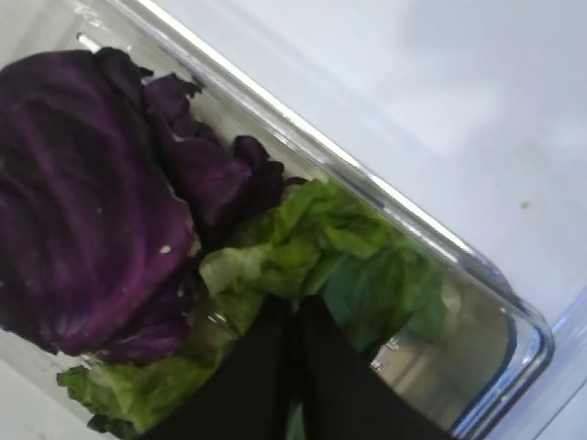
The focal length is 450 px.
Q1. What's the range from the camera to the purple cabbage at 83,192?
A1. 13.1 centimeters

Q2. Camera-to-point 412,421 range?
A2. 6.5 centimeters

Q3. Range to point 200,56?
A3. 15.7 centimeters

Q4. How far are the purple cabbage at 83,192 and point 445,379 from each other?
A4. 14.1 centimeters

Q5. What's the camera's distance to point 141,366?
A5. 14.5 centimeters

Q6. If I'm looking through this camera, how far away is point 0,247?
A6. 13.9 centimeters

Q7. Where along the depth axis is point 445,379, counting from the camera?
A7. 16.8 centimeters

